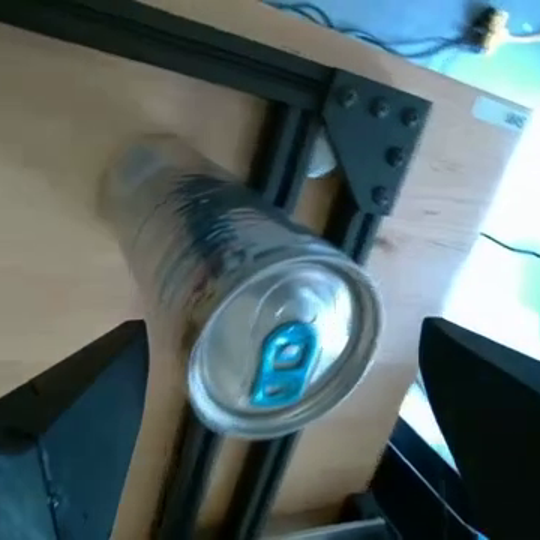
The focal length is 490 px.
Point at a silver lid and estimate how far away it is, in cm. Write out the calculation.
Position in the image: (284, 350)
Endpoints: (194, 407), (372, 288)
Apparent span = √((372 - 194)² + (407 - 288)²) = 214 px
True span ≈ 5.3 cm
Depth = focal length × true span / apparent span = 490 × 5.3 / 214 = 12.1 cm
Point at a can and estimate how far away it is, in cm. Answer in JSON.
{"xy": [263, 300], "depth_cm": 11.2}
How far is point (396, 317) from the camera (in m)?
0.331
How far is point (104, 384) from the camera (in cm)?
7.9
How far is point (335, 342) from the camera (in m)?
0.124
